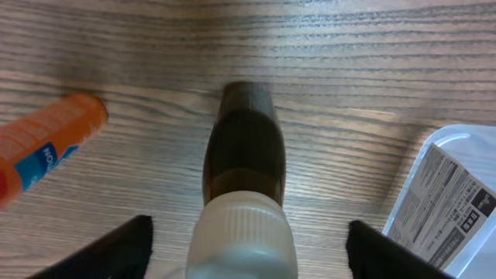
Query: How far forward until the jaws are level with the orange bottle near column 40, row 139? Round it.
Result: That'd be 0.03 m.
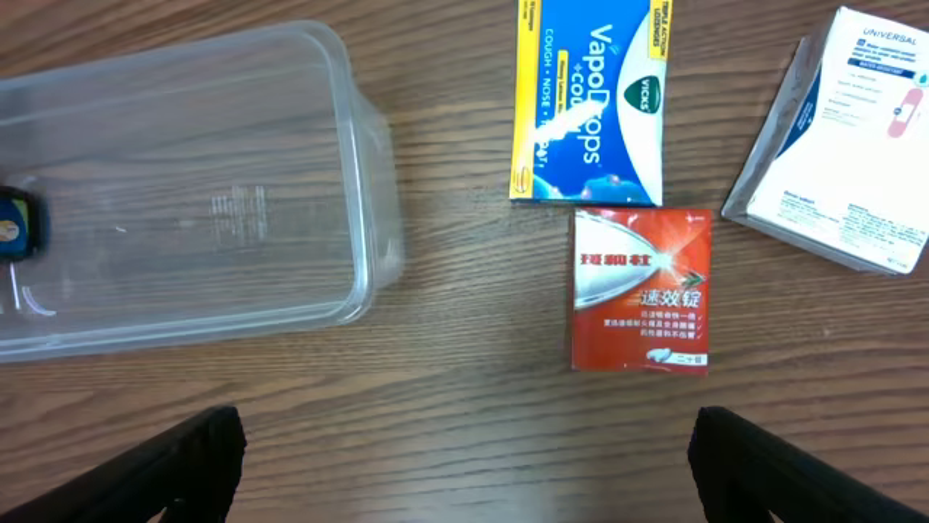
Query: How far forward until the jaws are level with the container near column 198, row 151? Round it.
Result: That'd be 0.25 m.
